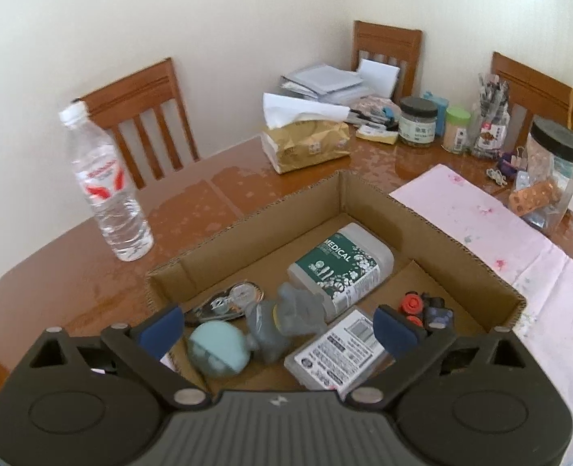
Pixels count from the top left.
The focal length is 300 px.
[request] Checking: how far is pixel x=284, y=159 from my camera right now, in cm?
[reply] 46.6 cm.
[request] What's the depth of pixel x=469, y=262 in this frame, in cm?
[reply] 23.2 cm.
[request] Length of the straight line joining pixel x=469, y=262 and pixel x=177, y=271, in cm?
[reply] 27.5 cm.
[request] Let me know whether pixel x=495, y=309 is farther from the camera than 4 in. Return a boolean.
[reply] True
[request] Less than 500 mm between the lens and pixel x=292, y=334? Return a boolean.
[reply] True
